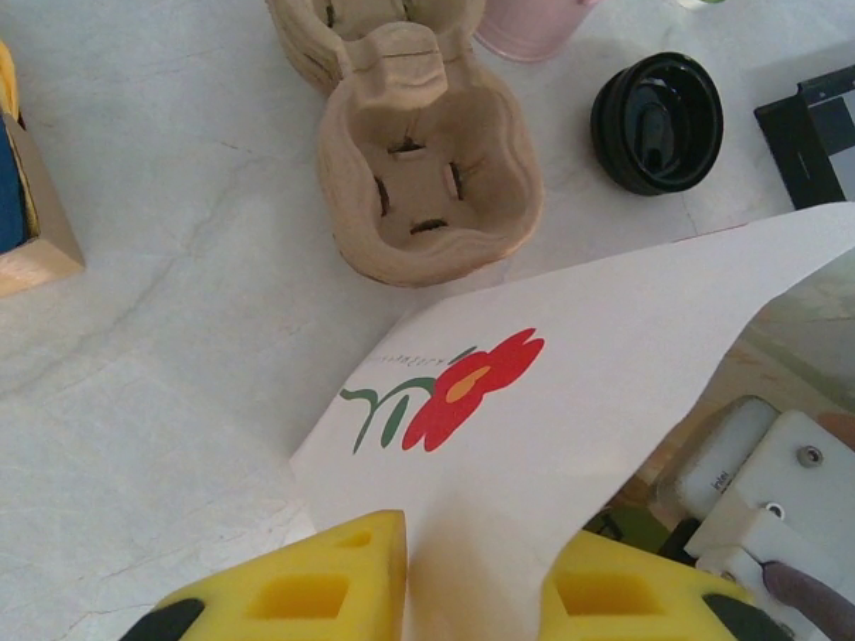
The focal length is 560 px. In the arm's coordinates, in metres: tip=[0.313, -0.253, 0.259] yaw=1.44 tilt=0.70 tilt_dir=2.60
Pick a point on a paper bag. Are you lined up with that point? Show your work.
Paper bag: pixel (511, 403)
Where the gripper would land if it went straight down: (449, 538)
Error right in the image ~ 0.015 m
Error up in the image ~ 0.023 m
Image right, in the arm's axes = (cos(yaw), sin(yaw)) = (cos(1.44), sin(1.44)) = (0.130, 0.991)
Image up, in the arm's axes = (-sin(yaw), cos(yaw)) = (-0.991, 0.130)
Move = error right * image right + error up * image up = 0.015 * (0.130, 0.991) + 0.023 * (-0.991, 0.130) = (-0.021, 0.018) m
Goal = tip + move = (0.313, -0.253) + (-0.021, 0.018) = (0.292, -0.235) m
Distance to move = sqrt((-0.021)**2 + 0.018**2) = 0.028 m
Lined up (within 0.02 m)? 0.028 >= 0.02, so no
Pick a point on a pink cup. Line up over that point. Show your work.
Pink cup: pixel (527, 26)
Where the gripper would land if it went straight down: (449, 538)
Error right in the image ~ 0.120 m
Error up in the image ~ 0.273 m
Image right, in the arm's axes = (cos(yaw), sin(yaw)) = (cos(1.44), sin(1.44)) = (0.130, 0.991)
Image up, in the arm's axes = (-sin(yaw), cos(yaw)) = (-0.991, 0.130)
Move = error right * image right + error up * image up = 0.120 * (0.130, 0.991) + 0.273 * (-0.991, 0.130) = (-0.255, 0.154) m
Goal = tip + move = (0.313, -0.253) + (-0.255, 0.154) = (0.058, -0.099) m
Distance to move = sqrt((-0.255)**2 + 0.154**2) = 0.298 m
Lined up already (within 0.02 m)? 0.298 >= 0.02, so no
